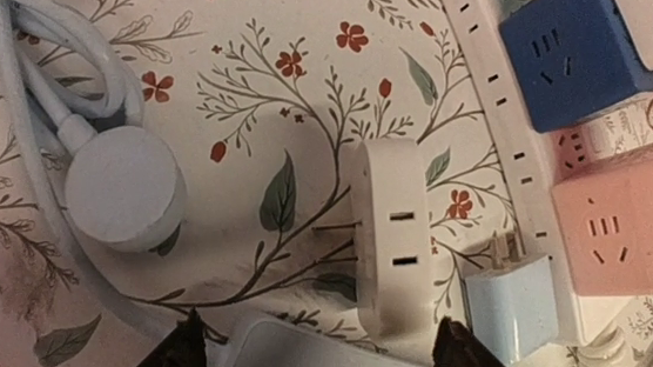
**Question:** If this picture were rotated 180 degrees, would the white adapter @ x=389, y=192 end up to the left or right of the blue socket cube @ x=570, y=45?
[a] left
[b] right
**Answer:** b

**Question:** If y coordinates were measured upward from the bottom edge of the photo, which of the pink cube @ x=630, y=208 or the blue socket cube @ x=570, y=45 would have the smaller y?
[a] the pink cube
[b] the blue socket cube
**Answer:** a

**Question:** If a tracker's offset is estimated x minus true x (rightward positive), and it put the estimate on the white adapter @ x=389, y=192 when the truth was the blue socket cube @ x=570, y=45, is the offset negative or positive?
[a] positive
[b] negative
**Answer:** b

